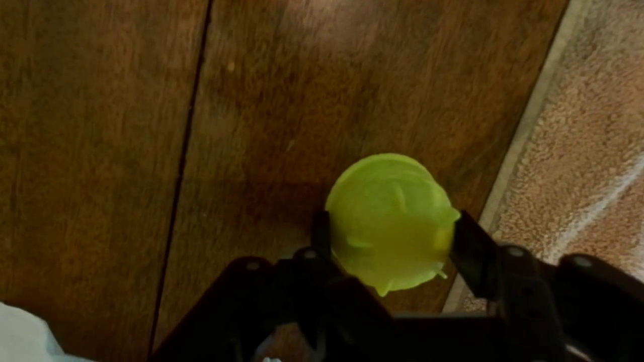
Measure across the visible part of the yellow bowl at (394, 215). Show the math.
Physical size ~ 5.7 cm
Opposite edges: (370, 156), (414, 286)
Size in pixels = sqrt((414 - 370)**2 + (286 - 156)**2) = 137 px
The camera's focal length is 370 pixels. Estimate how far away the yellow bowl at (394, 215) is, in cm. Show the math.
Distance from the camera = focal length * physical size / size in pixels = 370 * 5.7 / 137 = 15.4 cm
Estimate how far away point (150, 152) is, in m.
0.158
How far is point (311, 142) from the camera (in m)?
0.165
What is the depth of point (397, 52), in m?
0.159
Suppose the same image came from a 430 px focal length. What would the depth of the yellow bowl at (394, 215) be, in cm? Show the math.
Distance from the camera = focal length * physical size / size in pixels = 430 * 5.7 / 137 = 17.9 cm
